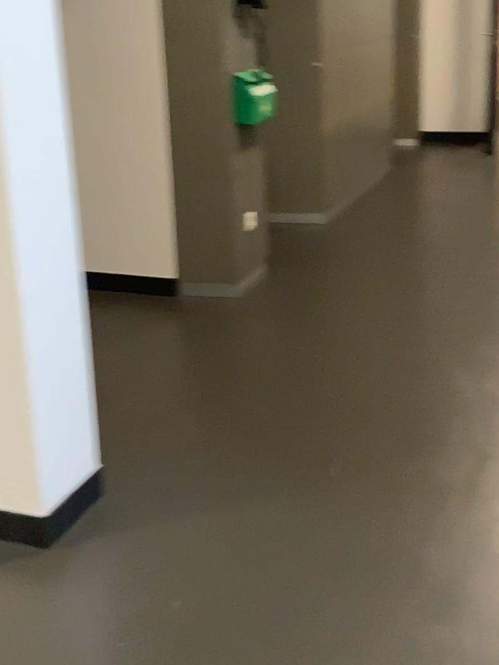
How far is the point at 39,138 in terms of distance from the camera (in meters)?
2.52

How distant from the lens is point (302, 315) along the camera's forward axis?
4444mm

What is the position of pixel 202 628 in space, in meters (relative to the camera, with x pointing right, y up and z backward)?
(-0.11, -0.69, -2.34)

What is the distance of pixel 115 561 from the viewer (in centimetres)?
264

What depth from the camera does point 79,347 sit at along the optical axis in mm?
2873

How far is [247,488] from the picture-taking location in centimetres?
296

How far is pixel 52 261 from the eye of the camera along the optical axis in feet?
8.68

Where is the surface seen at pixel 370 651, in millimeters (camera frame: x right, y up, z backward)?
(274, -716, -2226)

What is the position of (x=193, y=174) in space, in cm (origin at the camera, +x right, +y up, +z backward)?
(-27, 75, -459)

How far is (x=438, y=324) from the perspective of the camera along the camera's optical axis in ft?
13.9

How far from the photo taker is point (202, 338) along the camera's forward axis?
4.23 meters

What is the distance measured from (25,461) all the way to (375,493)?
1.01 meters

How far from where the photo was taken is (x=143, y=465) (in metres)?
3.13
